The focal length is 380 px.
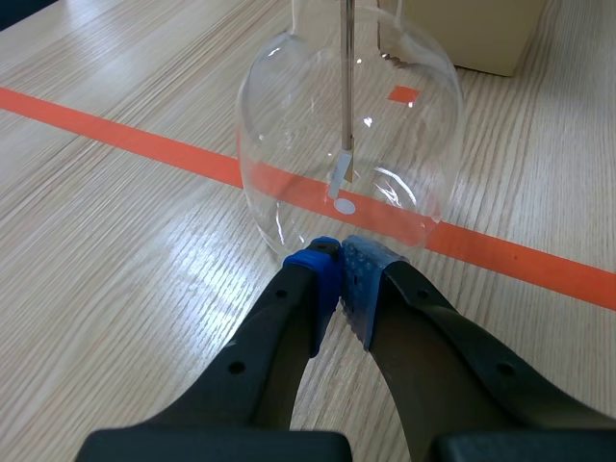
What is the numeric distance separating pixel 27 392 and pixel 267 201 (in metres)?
0.139

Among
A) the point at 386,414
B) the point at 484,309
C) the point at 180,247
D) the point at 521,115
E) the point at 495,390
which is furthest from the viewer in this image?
the point at 521,115

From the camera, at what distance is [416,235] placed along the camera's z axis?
0.191 metres

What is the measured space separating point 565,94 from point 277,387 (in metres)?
0.280

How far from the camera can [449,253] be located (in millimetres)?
185

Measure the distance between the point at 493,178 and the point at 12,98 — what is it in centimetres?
35.3

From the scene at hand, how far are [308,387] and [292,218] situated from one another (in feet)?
0.283

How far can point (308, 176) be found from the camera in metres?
0.217

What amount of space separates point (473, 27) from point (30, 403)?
32.4cm

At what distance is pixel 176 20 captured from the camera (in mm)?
355

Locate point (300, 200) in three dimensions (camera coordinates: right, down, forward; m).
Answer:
(-0.006, -0.021, 0.207)

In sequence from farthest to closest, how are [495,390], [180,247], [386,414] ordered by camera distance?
[180,247]
[386,414]
[495,390]

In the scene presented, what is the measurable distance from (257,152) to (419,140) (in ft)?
0.329

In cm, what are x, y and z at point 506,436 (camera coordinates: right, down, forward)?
(2.8, 2.8, 5.3)

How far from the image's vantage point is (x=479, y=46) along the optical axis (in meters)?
0.259

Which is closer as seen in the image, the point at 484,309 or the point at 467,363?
the point at 467,363

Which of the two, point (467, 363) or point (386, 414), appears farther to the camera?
point (386, 414)

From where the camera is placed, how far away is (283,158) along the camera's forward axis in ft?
0.744

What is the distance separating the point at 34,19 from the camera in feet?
1.228

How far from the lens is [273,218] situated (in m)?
0.203

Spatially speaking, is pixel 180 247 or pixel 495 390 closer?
pixel 495 390

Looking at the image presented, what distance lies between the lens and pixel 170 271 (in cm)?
18.9

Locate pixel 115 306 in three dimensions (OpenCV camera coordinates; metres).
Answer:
(-0.093, 0.032, 0.180)
